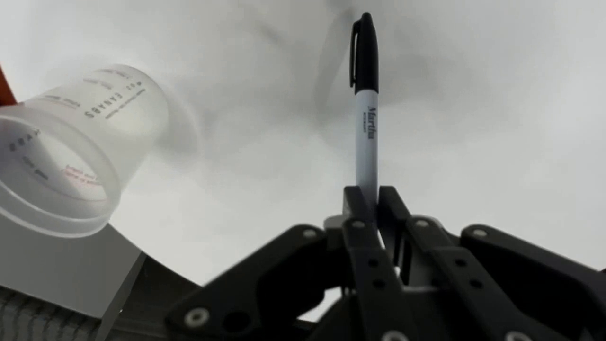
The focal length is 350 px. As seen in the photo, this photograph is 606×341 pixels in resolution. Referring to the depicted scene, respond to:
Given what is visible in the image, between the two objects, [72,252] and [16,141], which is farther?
[72,252]

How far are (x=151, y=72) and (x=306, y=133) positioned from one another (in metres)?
0.134

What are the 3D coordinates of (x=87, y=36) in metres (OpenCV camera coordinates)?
(-0.167, -0.103, 0.266)

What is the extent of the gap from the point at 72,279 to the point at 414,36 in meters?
1.028

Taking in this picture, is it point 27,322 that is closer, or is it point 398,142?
point 398,142

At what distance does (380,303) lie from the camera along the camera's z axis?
0.080m

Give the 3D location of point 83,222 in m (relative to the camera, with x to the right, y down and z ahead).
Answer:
(-0.154, 0.035, 0.241)

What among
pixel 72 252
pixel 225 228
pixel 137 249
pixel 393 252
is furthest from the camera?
pixel 137 249

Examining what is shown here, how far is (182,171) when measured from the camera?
1.106 ft

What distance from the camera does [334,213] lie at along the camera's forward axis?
34.9 cm

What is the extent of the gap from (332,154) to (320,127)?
29 mm

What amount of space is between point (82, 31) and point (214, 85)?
10.4 centimetres

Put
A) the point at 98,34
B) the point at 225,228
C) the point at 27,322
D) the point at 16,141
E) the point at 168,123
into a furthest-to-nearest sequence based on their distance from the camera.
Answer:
the point at 27,322 → the point at 225,228 → the point at 168,123 → the point at 98,34 → the point at 16,141

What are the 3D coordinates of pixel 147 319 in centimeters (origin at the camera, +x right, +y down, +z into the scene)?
(-81.4, 76.7, 179.5)

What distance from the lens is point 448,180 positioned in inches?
12.23

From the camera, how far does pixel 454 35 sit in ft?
0.777

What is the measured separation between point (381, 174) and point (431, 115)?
0.224ft

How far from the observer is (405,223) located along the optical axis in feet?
0.428

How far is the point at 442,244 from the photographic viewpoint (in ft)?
0.371

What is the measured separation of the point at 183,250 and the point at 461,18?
1.186 ft

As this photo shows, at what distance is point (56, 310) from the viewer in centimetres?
84.5

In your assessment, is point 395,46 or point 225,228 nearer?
point 395,46

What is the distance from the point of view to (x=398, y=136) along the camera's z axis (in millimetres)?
289
